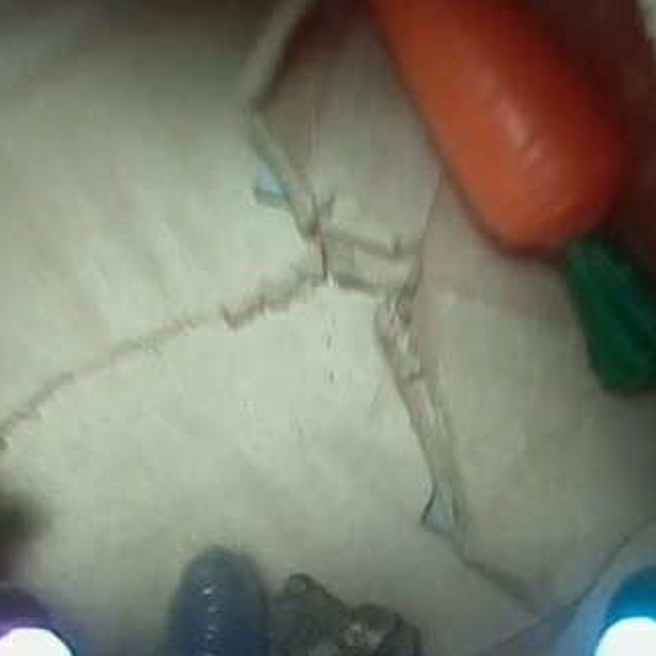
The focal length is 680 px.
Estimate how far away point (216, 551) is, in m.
0.14
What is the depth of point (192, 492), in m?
0.14
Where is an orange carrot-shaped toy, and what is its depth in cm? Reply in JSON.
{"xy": [526, 141], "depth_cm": 12.2}
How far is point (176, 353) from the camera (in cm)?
14.3
